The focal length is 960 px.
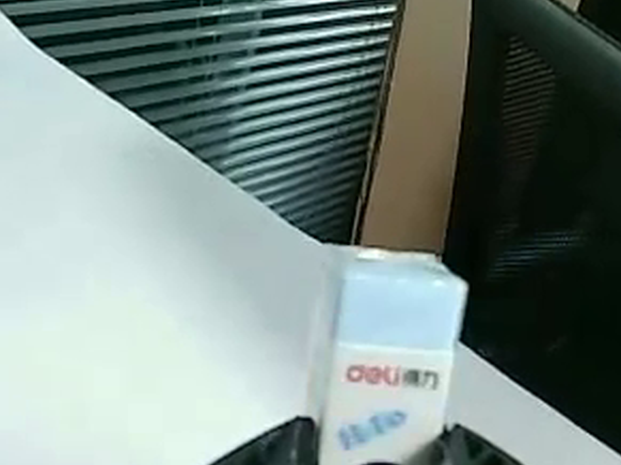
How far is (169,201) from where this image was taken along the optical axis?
56.2 cm

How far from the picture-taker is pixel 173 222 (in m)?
0.55

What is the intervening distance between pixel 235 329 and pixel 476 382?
0.421 ft

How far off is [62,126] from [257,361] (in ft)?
0.70

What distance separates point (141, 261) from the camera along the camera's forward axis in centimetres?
51.4

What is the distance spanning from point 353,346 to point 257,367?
1.106 feet

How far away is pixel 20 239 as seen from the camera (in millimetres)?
502

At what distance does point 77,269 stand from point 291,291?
111mm

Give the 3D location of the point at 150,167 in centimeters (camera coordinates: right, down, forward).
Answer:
(-9.5, -3.8, 58.6)

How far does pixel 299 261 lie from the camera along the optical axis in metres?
0.55

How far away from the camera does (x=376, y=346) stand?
137mm

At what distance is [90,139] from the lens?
594 mm

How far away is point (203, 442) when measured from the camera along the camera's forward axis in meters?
0.42

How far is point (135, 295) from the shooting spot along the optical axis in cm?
49.0

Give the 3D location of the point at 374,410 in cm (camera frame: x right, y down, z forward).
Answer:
(0.9, 2.6, 13.7)

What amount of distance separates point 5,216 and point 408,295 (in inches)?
16.30

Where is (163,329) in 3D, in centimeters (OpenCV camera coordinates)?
(-7.2, 4.8, 47.6)
